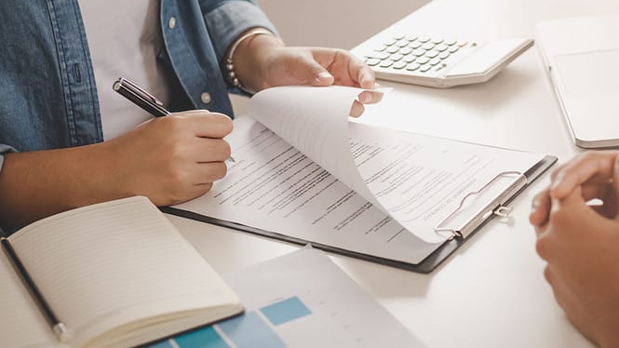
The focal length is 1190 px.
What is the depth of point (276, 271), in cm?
97.6
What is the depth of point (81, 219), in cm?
102.6
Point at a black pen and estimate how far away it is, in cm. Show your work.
Pixel: (143, 100)
Edge pixels: (114, 81), (234, 160)
Size in pixels = √((234 - 114)² + (160 - 81)²) = 144 px
Physical size ≈ 13.7 cm
Distance = focal length · physical size / size in pixels = 1190 · 13.7 / 144 = 113.2 cm
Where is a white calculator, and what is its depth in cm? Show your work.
Pixel: (439, 59)
Edge pixels: (354, 53), (532, 44)
Size in pixels = √((532 - 354)² + (53 - 44)²) = 178 px
Physical size ≈ 19.6 cm
Distance = focal length · physical size / size in pixels = 1190 · 19.6 / 178 = 131.0 cm
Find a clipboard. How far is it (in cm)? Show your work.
Pixel: (434, 256)
Edge pixels: (163, 211), (557, 158)
Size in pixels = √((557 - 163)² + (211 - 158)²) = 398 px
Physical size ≈ 34.0 cm
Distance = focal length · physical size / size in pixels = 1190 · 34.0 / 398 = 101.7 cm
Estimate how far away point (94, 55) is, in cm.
124.7
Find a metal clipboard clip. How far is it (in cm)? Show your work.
Pixel: (487, 208)
Edge pixels: (438, 233), (525, 176)
Size in pixels = √((525 - 438)² + (233 - 176)²) = 104 px
Physical size ≈ 8.9 cm
Distance = focal length · physical size / size in pixels = 1190 · 8.9 / 104 = 101.8 cm
